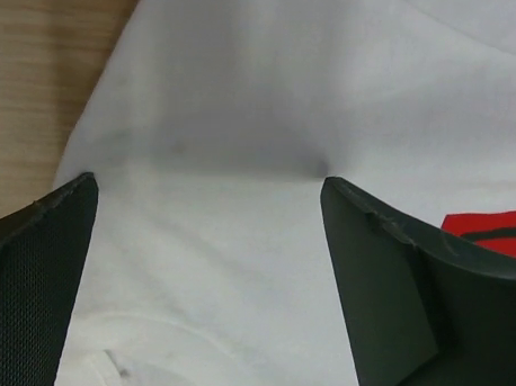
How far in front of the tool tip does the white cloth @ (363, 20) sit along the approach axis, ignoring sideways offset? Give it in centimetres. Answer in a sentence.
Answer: Counting only the direction the gripper points, the white cloth @ (363, 20) is ahead of the jaw tips by 3.9 cm.
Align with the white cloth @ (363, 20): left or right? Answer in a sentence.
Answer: Relative to the end effector, the white cloth @ (363, 20) falls on the right.
